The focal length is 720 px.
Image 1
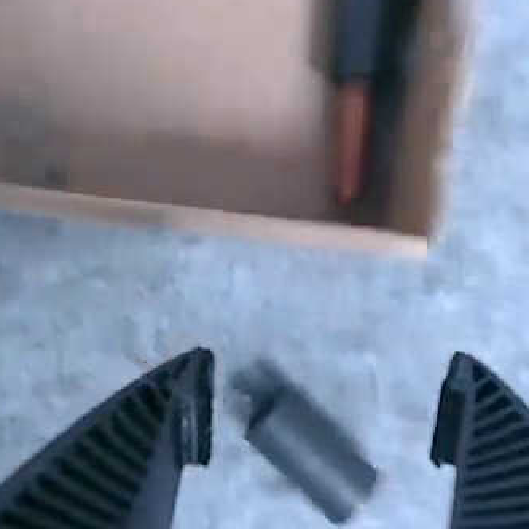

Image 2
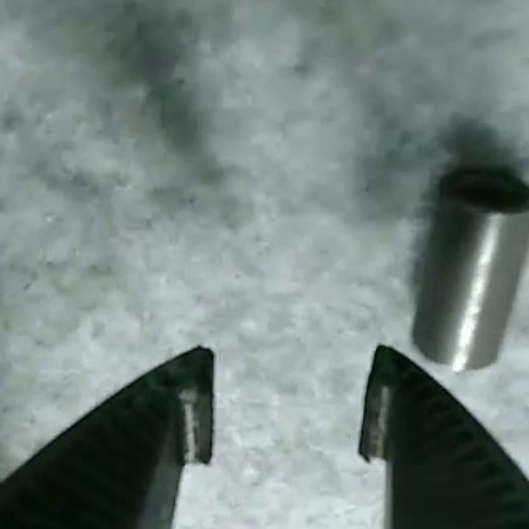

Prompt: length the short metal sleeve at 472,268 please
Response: 39 millimeters.

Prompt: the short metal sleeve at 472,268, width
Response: 19 millimeters.

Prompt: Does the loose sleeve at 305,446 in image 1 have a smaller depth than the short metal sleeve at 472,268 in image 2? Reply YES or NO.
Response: NO.

